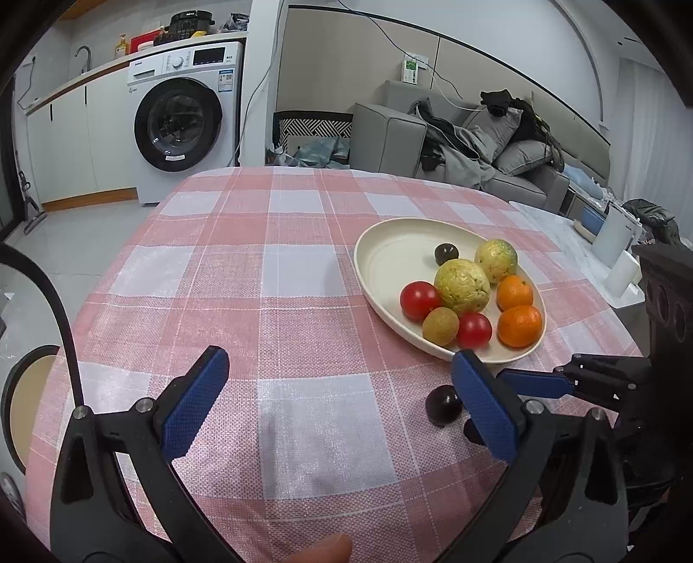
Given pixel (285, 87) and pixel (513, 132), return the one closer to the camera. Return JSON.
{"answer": "pixel (513, 132)"}
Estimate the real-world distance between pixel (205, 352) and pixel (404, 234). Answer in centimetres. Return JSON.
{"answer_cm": 24.7}
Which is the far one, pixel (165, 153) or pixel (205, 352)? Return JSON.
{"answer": "pixel (165, 153)"}
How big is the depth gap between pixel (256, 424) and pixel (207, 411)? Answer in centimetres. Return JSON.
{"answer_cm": 4.7}
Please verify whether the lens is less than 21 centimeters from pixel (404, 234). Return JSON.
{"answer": false}
